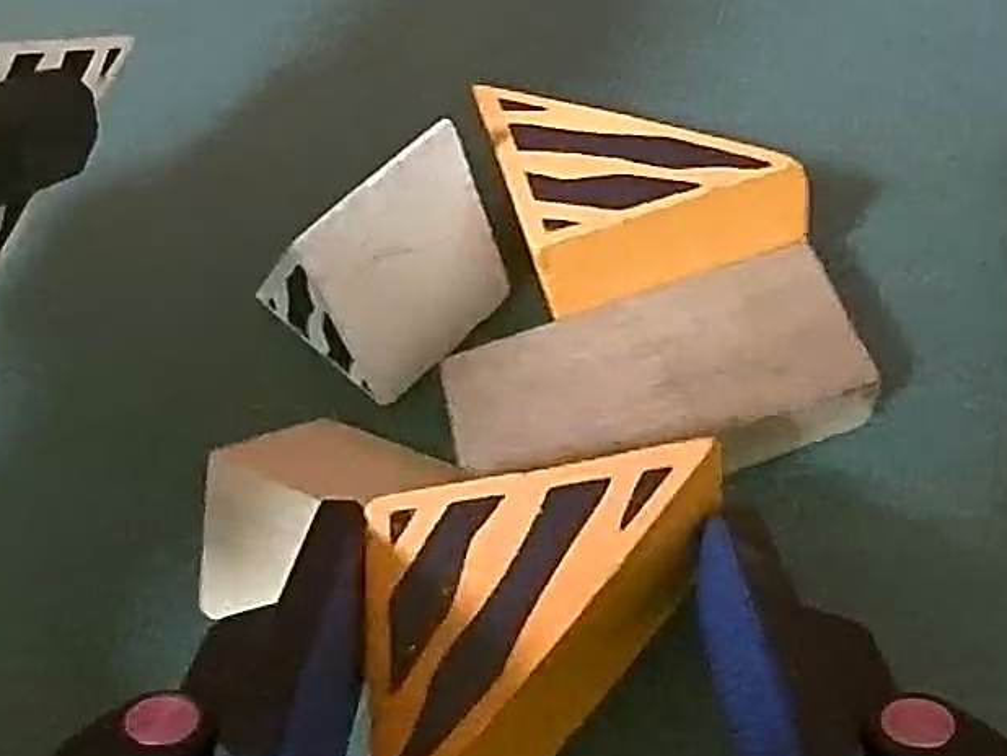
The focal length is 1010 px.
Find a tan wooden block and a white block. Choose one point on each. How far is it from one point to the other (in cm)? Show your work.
Tan wooden block: at (751, 351), depth ≈ 13.9 cm
White block: at (398, 271), depth ≈ 14.9 cm
Difference in the image plane ≈ 5.2 cm
Depth difference = 14.9 - 13.9 = 1.0 cm
Total distance = sqrt(difference in the image plane^2 + depth difference^2) = sqrt(5.2^2 + 1.0^2) = 5.3 cm
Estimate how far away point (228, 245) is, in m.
0.20
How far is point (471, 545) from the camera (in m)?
0.11
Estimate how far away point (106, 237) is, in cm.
21.3
